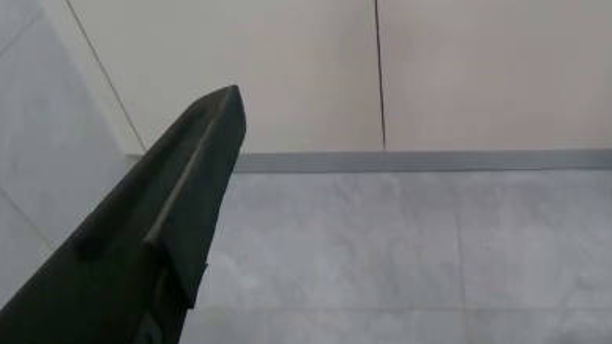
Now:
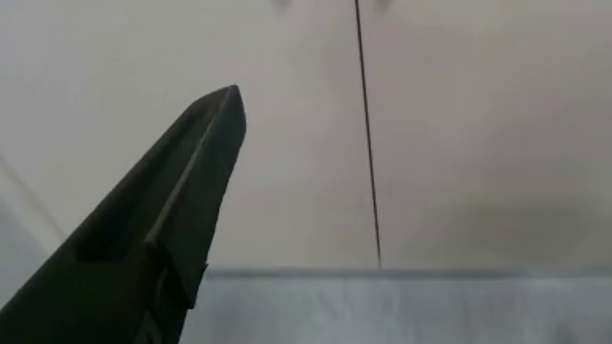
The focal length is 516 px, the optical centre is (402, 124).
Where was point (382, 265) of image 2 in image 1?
[387, 149]
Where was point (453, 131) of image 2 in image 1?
[440, 14]
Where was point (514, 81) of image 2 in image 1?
out of view
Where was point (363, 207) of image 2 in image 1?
[371, 87]
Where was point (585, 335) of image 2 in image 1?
[552, 212]
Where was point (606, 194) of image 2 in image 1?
[561, 76]
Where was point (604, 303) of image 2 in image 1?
[569, 190]
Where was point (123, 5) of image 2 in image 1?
out of view
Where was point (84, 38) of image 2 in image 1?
out of view
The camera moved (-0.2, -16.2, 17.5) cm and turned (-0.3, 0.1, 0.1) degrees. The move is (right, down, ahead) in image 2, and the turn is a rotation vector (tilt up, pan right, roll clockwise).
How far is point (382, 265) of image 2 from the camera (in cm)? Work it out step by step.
In image 1: (387, 149)
Lens distortion: small
Corrected for the turn = (387, 149) rotated by (0.3, -0.1, -0.1) degrees = (386, 146)
Shift in y = 146 - 265 = -119 px
Pixels from centre = 146 - 124 = 22 px
Depth = (focal length * move down - pixels from centre * move ahead) / shift = (516 * (-16.2) - 22 * 17.5) / (-119) = (-8359.2 - 385) / (-119) = -8744.2 / (-119) = 73.5 cm
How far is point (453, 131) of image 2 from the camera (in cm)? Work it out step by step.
In image 1: (440, 14)
Lens distortion: small
Corrected for the turn = (440, 14) rotated by (0.3, -0.1, -0.1) degrees = (439, 11)
Shift in y = 11 - 131 = -120 px
Pixels from centre = 11 - 124 = -113 px
Depth = (focal length * move down - pixels from centre * move ahead) / shift = (516 * (-16.2) - (-113) * 17.5) / (-120) = (-8359.2 - (-1977.5)) / (-120) = -6381.7 / (-120) = 53.2 cm
